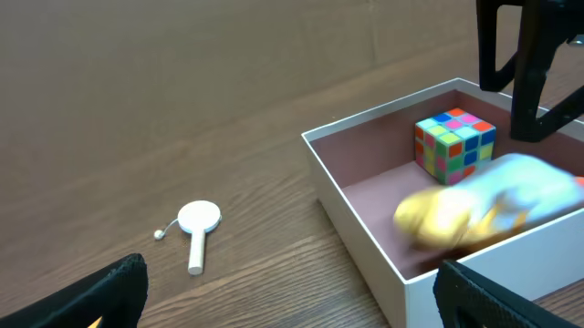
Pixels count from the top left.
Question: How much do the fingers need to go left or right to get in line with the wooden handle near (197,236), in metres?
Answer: Left: 0.106 m

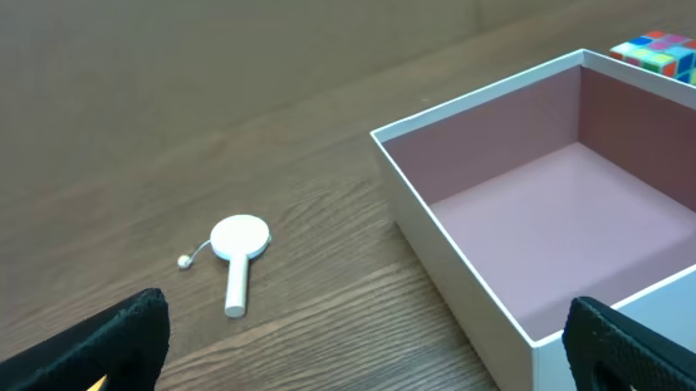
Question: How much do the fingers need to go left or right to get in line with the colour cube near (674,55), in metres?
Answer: Right: 0.266 m

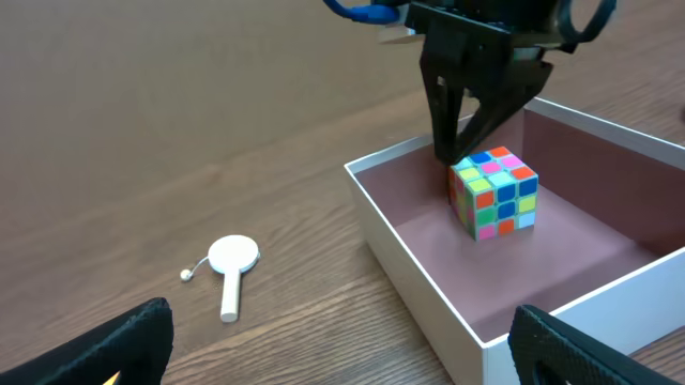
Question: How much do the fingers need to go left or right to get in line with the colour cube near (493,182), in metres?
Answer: Right: 0.123 m

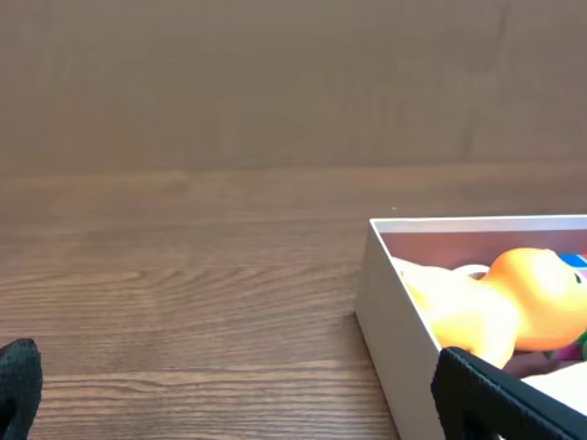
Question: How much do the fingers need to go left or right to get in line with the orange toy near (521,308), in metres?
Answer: Right: 0.179 m

